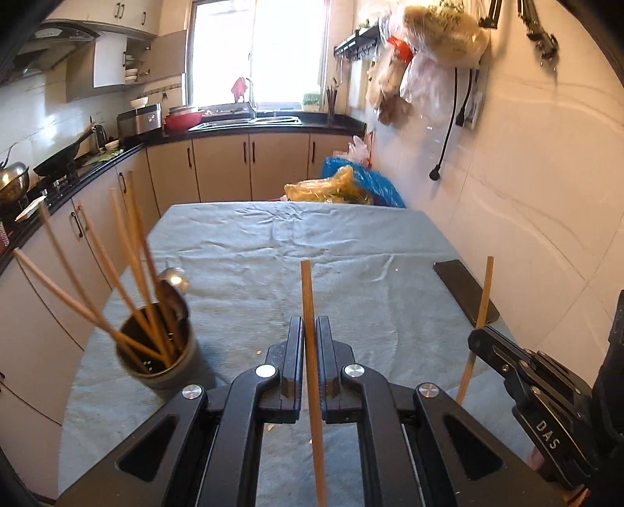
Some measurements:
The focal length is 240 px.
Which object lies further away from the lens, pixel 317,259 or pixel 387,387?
pixel 317,259

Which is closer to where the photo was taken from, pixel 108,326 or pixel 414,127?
pixel 108,326

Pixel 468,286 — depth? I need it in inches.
15.4

